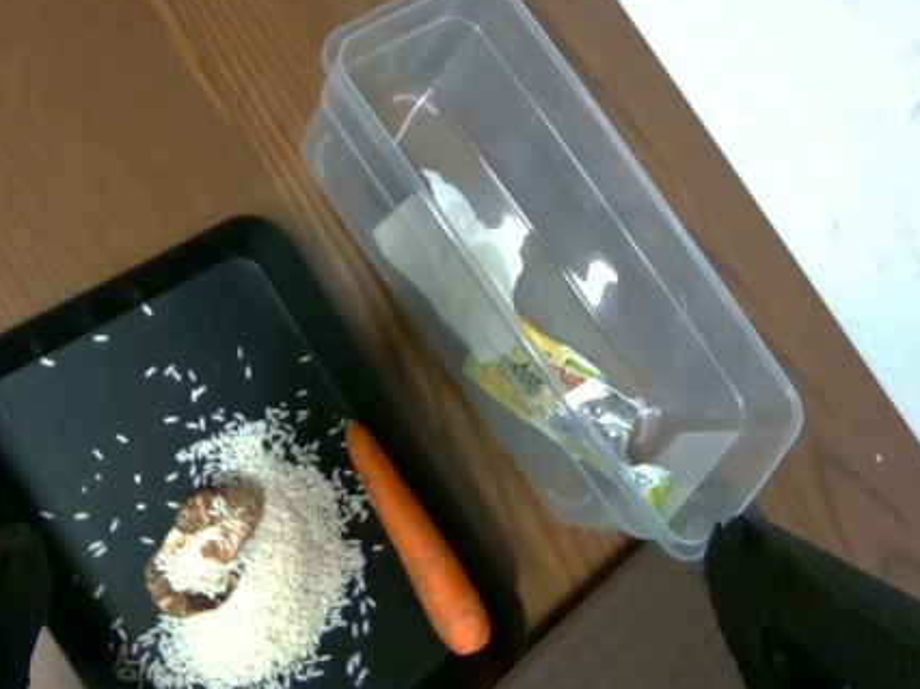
Operator: Which ways, and how much each, should the gripper shift so its fingertips land on the carrot at pixel (445, 590), in mm?
Robot: 34 mm to the right, then 223 mm down, then 194 mm forward
Operator: Along the approach axis only, how far from the fingertips to the black tray at pixel (18, 413), in mm?
Robot: 211 mm
Operator: Is the black tray at pixel (18, 413) on the left or right of the gripper as seen in the photo?
Robot: left
